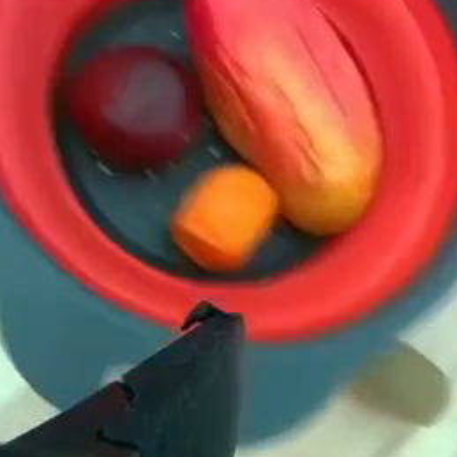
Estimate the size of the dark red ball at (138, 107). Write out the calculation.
Real span ≈ 4.9 cm
Endpoints: (95, 53), (177, 157)
Span in pixels = √((177 - 95)² + (157 - 53)²) = 132 px
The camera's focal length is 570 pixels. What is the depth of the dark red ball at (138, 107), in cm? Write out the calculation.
Depth = focal length · real span / span in pixels = 570 · 4.9 / 132 = 21.2 cm
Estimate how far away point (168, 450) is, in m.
0.066
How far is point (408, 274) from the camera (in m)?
0.210
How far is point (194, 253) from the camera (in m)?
0.222
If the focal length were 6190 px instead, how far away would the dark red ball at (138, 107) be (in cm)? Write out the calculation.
Depth = focal length · real span / span in pixels = 6190 · 4.9 / 132 = 229.8 cm
